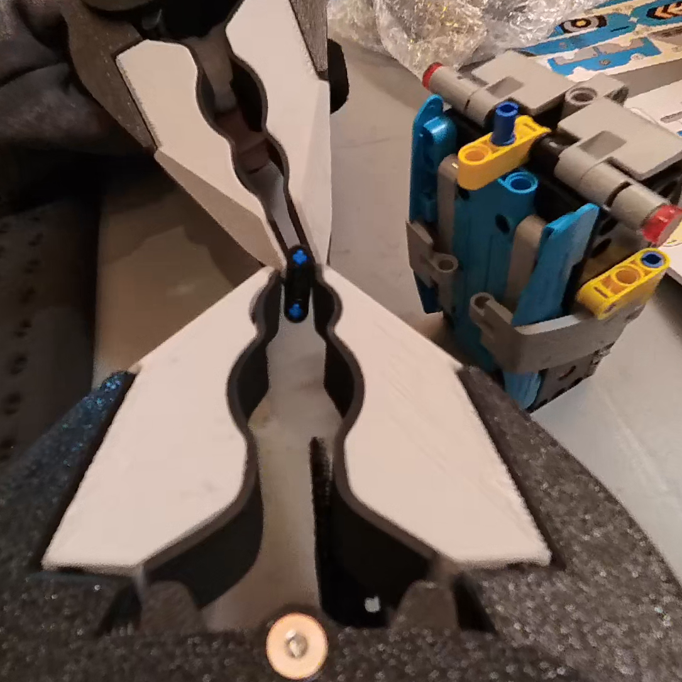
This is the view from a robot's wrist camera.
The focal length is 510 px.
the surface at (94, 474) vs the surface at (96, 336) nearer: surface at (94, 474)
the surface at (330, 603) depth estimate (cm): 17.7
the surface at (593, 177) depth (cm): 11.4
